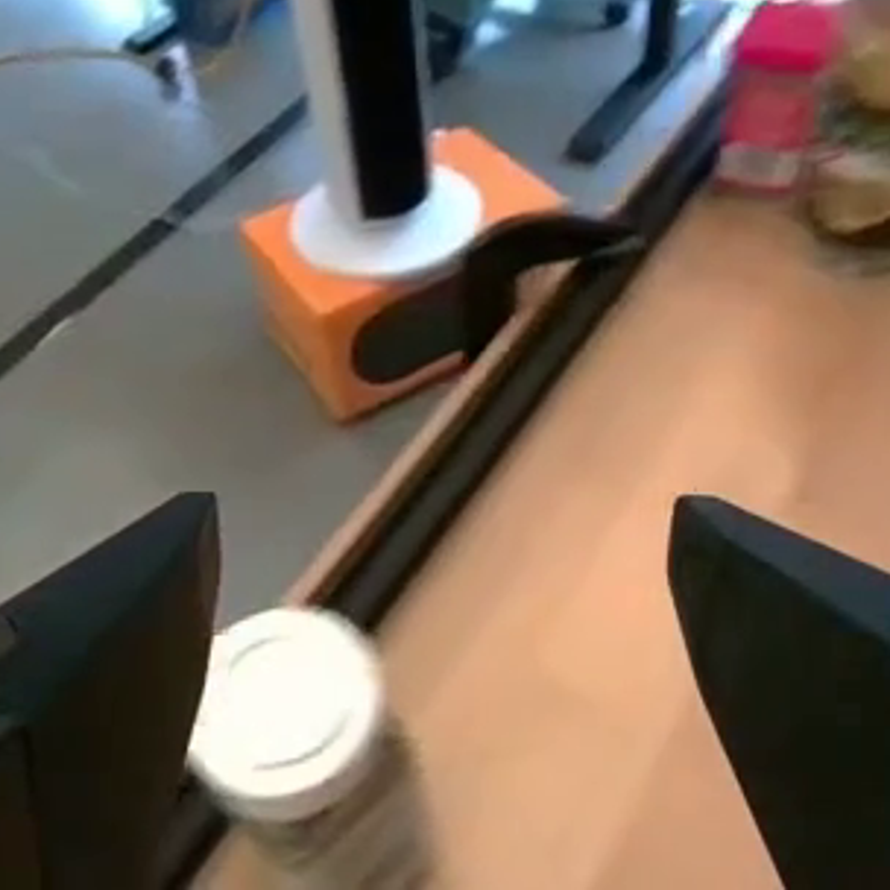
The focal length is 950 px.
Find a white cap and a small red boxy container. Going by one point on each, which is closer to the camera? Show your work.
White cap: at (294, 712), depth ≈ 20.5 cm
Small red boxy container: at (786, 39), depth ≈ 42.6 cm
Comparison: 20.5 < 42.6
Closer to the camera: white cap
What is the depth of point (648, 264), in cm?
45.0
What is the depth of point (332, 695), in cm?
20.8
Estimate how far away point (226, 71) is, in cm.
253.9
